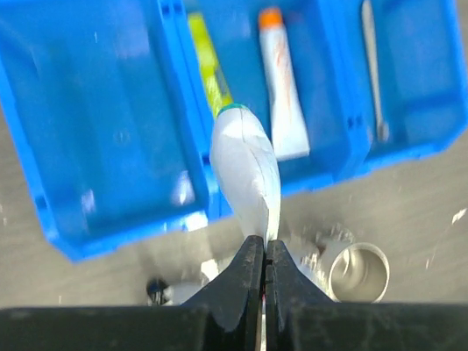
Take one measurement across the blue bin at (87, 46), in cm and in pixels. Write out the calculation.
Real span ~ 45.4 cm
Edge pixels: (9, 128), (453, 6)
Span in pixels = sqrt((453 - 9)**2 + (128 - 6)**2) = 460 px
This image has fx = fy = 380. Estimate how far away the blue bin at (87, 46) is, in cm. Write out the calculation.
Depth = focal length * real span / span in pixels = 380 * 45.4 / 460 = 37.5 cm
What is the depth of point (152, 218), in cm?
42.1
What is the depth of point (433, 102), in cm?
46.7
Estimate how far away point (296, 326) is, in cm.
3.4
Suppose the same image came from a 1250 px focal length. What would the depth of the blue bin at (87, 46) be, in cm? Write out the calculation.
Depth = focal length * real span / span in pixels = 1250 * 45.4 / 460 = 123.4 cm
